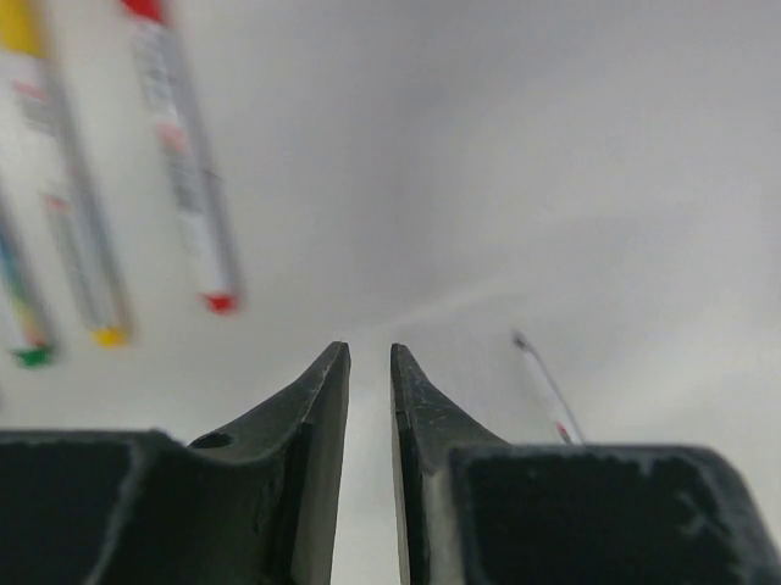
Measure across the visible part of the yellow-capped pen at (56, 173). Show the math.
Physical size ≈ 1.6 cm
Opposite edges: (37, 179), (83, 165)
Apparent size = √((83 - 37)² + (179 - 165)²) = 48 px
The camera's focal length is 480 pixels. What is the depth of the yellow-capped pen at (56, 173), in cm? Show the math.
Depth = focal length · physical size / apparent size = 480 · 1.6 / 48 = 16.0 cm
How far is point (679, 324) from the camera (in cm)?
22.4
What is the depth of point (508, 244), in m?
0.201
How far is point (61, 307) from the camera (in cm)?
17.5
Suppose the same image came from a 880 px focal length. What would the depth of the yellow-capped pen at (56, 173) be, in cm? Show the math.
Depth = focal length · physical size / apparent size = 880 · 1.6 / 48 = 29.3 cm
